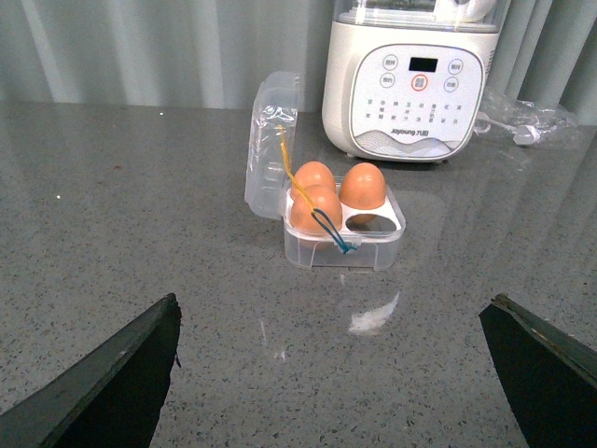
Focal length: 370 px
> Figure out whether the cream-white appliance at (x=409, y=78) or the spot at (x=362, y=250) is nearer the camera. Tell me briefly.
The spot at (x=362, y=250) is in front.
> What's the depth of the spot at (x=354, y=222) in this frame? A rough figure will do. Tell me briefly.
13 inches from the camera.
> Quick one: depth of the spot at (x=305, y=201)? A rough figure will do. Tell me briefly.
Approximately 11 inches.
